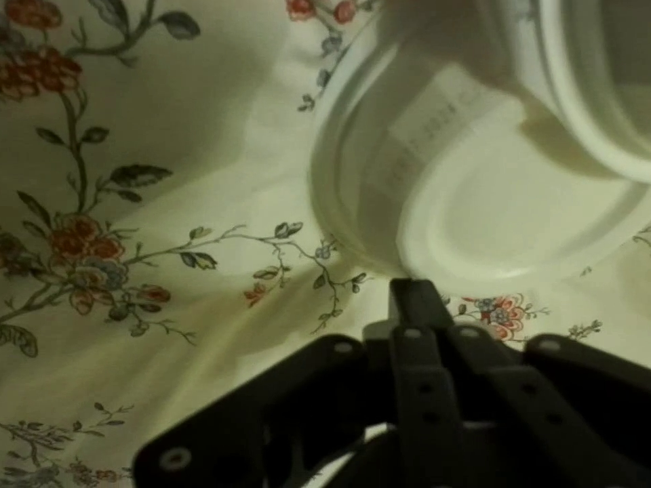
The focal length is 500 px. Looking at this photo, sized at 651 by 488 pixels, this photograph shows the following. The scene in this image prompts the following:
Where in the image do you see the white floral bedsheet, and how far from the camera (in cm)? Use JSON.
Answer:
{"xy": [213, 183], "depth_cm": 14.6}

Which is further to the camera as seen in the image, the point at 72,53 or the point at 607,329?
the point at 607,329

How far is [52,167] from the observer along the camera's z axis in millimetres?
135

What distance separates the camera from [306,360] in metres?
0.11

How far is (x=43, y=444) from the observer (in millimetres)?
202

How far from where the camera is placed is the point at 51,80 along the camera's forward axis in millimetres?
122

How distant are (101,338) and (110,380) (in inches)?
0.89

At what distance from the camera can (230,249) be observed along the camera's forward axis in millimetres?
163

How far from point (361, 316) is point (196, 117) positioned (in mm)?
103

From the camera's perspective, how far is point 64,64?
0.394ft

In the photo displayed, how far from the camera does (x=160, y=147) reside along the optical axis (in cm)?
13.7

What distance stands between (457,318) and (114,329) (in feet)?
0.45

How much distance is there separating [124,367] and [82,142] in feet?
0.30

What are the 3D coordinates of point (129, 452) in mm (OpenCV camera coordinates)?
(-85, 90, 215)

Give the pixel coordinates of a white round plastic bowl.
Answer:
(498, 217)

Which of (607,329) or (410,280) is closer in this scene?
(410,280)

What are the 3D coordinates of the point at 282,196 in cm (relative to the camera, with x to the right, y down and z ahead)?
(-1.3, -1.5, 15.6)

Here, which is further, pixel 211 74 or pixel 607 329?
pixel 607 329

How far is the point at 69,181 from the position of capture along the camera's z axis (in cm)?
13.8
